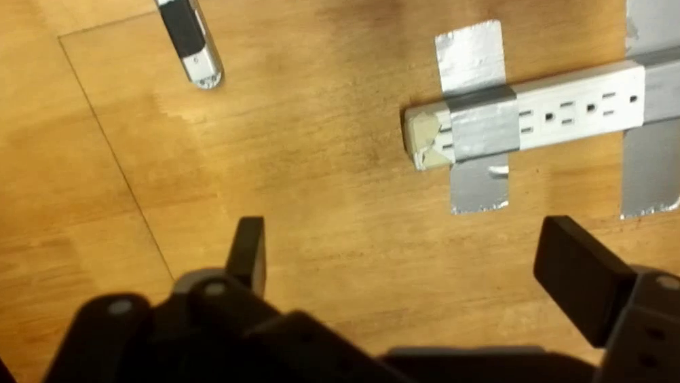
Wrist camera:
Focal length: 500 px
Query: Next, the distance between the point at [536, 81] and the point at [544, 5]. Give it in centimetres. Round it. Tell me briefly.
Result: ~5 cm
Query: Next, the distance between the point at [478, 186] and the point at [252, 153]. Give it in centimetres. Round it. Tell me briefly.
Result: ~19 cm
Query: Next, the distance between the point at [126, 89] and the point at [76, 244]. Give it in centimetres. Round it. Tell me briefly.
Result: ~17 cm
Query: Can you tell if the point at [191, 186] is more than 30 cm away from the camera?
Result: Yep.
